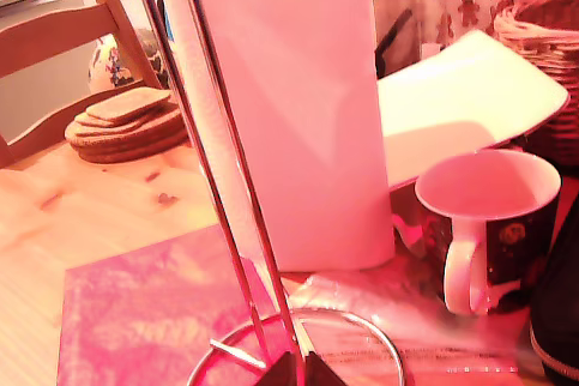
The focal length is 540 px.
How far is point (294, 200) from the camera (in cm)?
38.3
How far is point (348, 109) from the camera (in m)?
0.34
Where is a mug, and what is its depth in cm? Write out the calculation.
Position in the image: (489, 200)
Edge pixels: (482, 150), (506, 295)
Size in the image = √((506 − 482)² + (295 − 150)²) = 147 px
Physical size ≈ 9.8 cm
Distance = focal length × physical size ÷ size in the image = 540 × 9.8 ÷ 147 = 36.0 cm
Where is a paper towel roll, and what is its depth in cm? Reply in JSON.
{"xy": [291, 24], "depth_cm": 30.7}
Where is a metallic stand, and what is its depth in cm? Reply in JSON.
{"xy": [225, 347], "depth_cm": 36.8}
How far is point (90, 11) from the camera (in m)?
0.89
